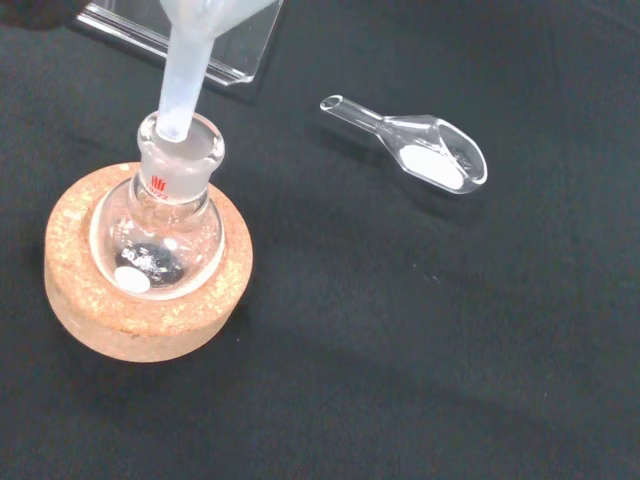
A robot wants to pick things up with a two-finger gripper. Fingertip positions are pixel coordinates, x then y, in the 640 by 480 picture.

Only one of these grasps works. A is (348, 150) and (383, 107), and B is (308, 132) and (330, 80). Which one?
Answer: A

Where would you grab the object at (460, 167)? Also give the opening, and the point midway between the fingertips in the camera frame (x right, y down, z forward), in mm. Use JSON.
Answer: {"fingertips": [[371, 157], [377, 109]], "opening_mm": 40, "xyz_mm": [30, -63, 356]}

